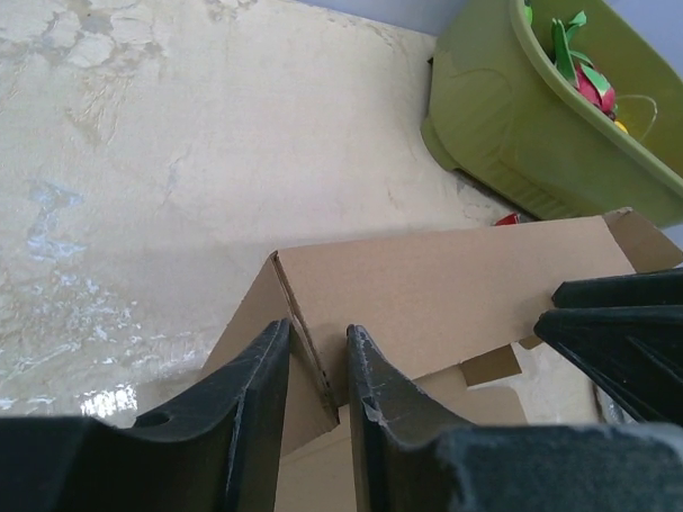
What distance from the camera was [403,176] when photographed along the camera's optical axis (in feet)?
1.595

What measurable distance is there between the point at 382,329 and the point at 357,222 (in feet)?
0.886

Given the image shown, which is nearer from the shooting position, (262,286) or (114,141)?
(262,286)

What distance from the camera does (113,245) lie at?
29.9 centimetres

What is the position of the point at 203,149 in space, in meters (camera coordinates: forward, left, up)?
(0.366, 0.116, 0.089)

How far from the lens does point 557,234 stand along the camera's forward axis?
0.862ft

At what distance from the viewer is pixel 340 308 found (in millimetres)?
156

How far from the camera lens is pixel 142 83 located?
0.360m

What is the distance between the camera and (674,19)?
0.655 m

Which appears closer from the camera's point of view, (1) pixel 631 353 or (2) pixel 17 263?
(1) pixel 631 353

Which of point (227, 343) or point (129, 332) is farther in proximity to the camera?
point (129, 332)

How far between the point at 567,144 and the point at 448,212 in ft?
0.453

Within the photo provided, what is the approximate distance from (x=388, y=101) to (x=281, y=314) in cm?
43.0

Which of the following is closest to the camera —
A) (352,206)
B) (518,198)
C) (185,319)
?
(185,319)

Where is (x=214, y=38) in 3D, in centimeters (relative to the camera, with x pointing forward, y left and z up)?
(42.0, 12.2, 20.8)

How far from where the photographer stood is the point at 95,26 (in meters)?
0.358

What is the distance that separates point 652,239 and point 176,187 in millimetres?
359

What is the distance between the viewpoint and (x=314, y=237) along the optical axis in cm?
39.1

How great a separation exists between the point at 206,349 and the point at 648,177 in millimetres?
466

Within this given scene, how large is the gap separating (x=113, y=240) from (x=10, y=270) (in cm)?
6.1

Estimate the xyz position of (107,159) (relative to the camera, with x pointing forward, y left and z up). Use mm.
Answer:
(320, 172, 71)

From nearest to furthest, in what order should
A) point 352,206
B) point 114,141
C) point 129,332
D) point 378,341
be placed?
1. point 378,341
2. point 129,332
3. point 114,141
4. point 352,206

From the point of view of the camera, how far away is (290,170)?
40.7cm
